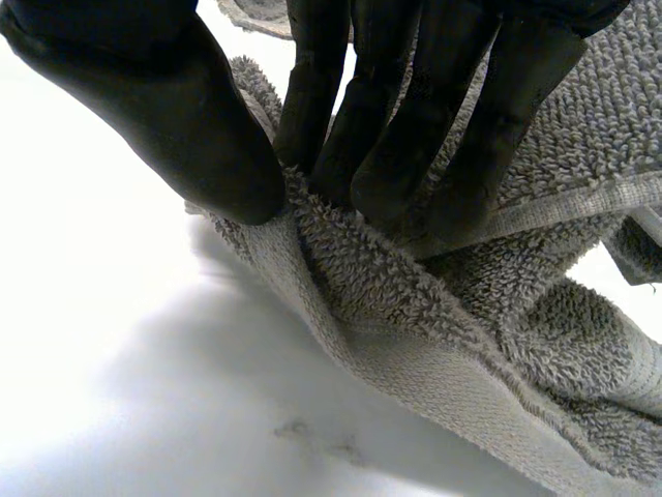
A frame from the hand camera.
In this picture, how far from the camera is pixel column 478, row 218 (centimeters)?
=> Depth: 10.7 centimeters.
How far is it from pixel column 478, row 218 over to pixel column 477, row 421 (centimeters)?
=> Roughly 5.7 centimeters in a straight line.
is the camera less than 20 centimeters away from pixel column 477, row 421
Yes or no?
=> yes
